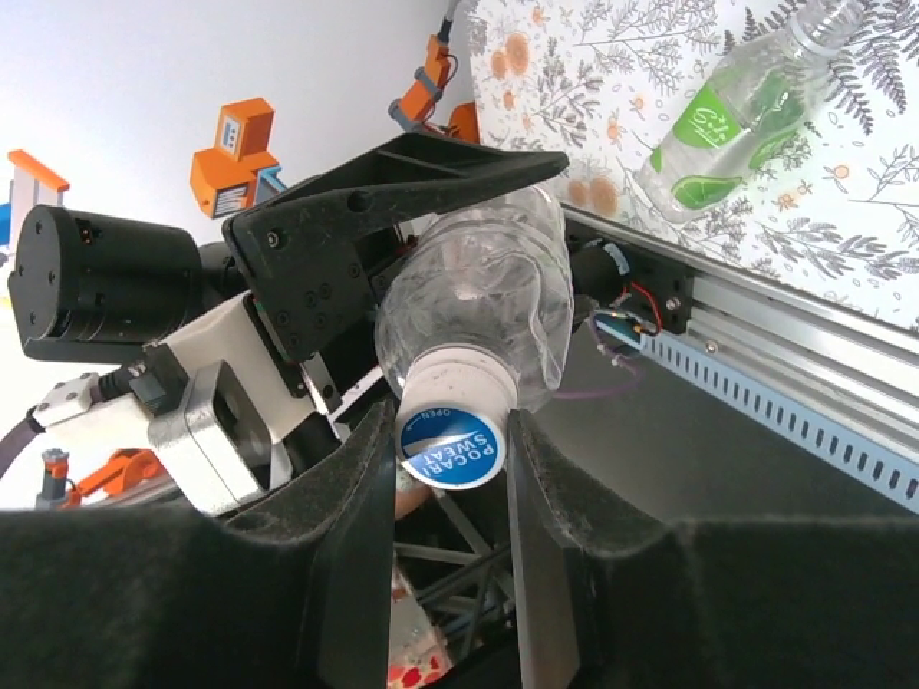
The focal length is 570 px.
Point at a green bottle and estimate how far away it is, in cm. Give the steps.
Pixel: (733, 121)
Edge pixels: (716, 71), (791, 133)
Apparent size = sqrt((791 - 716)^2 + (133 - 71)^2) = 97 px
True size: about 6.0 cm
Depth = focal length * true size / apparent size = 570 * 6.0 / 97 = 35.3 cm
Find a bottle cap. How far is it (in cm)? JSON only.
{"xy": [457, 385], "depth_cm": 13.6}
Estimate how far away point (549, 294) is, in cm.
18.6
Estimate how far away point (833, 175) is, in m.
0.358
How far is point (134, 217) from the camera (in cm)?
62.0
